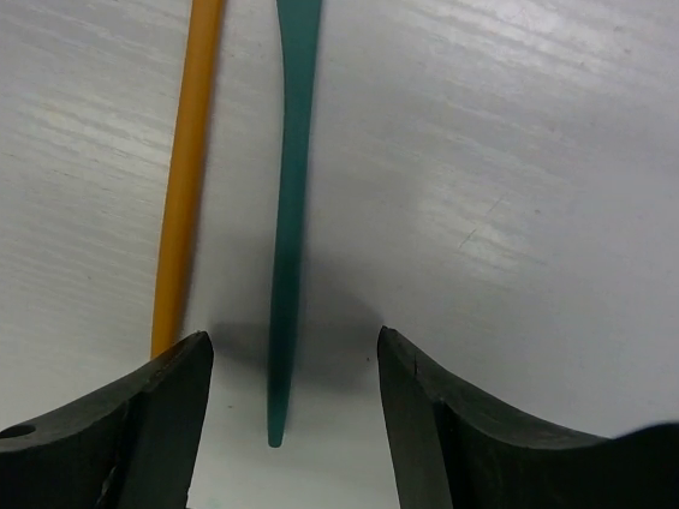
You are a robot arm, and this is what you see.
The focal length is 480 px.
If the camera image were flipped horizontally, on which side of the teal utensil at x=293, y=168 would the orange utensil at x=190, y=168 appear, right or left?
right
Rotate the picture so its right edge becomes the top. Is the teal utensil at x=293, y=168 now above or below the orange utensil at x=190, y=168?
above
